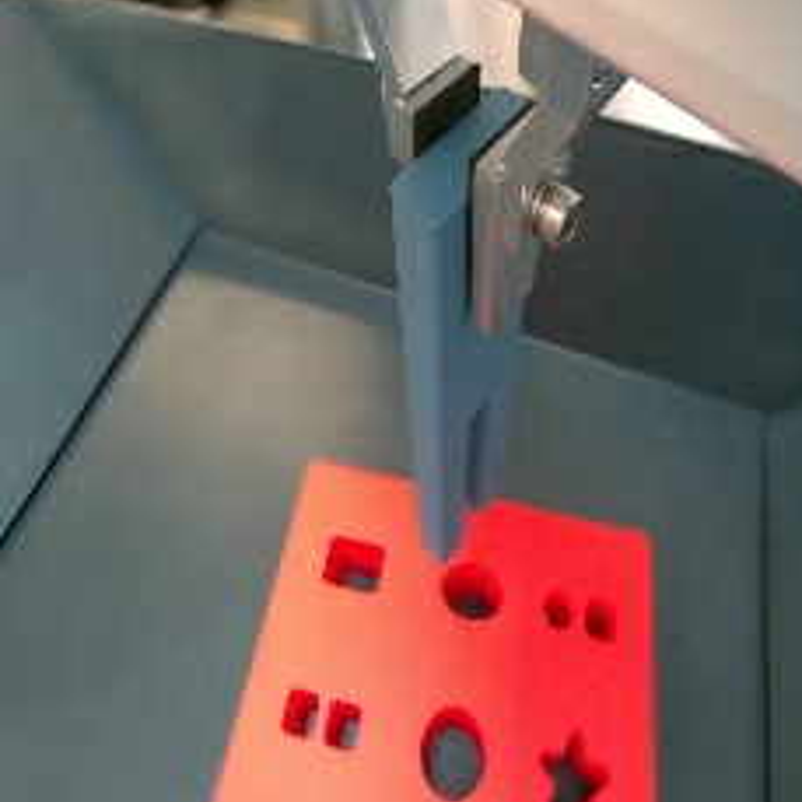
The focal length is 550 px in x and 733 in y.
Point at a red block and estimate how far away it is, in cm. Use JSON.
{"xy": [379, 677], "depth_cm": 31.4}
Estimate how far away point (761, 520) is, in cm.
40.7
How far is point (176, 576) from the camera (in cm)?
39.1
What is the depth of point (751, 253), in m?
0.380
